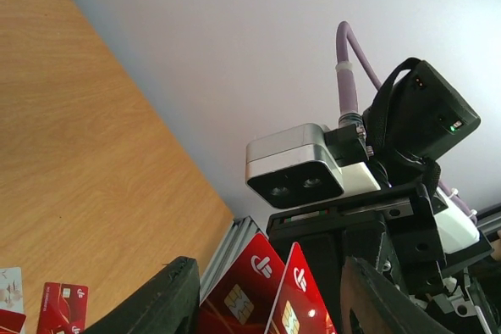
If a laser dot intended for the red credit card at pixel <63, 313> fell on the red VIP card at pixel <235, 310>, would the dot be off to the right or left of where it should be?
right
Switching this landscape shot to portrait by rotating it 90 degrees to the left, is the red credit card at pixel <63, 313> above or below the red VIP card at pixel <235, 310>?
below
